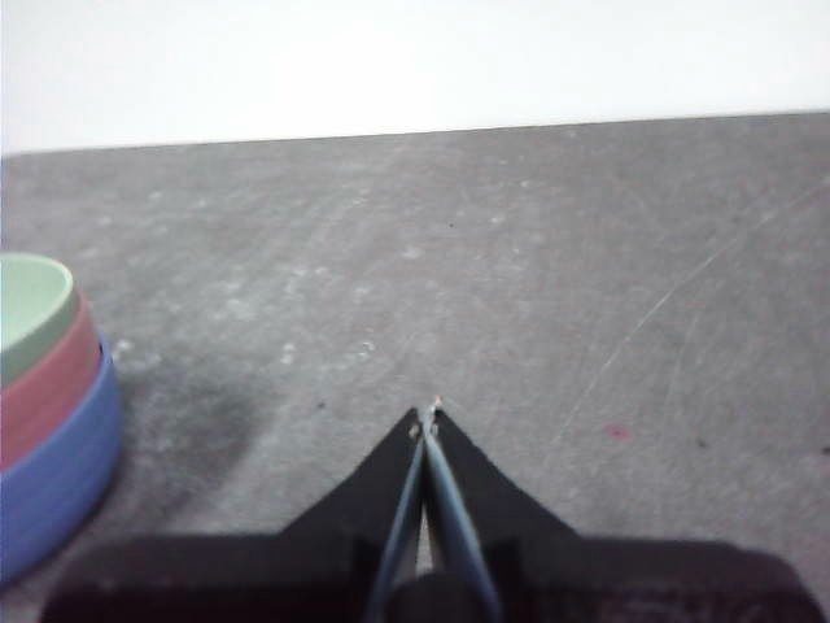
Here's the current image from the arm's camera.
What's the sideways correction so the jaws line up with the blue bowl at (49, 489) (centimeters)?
left 14.8 cm
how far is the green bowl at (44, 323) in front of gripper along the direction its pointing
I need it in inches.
approximately 4.1 in
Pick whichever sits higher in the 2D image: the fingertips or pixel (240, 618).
the fingertips
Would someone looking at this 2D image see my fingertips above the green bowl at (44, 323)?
no
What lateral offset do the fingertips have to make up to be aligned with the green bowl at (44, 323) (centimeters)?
left 14.6 cm
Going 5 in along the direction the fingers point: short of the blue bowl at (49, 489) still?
no
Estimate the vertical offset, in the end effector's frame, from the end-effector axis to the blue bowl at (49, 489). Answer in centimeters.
down 7.7 cm
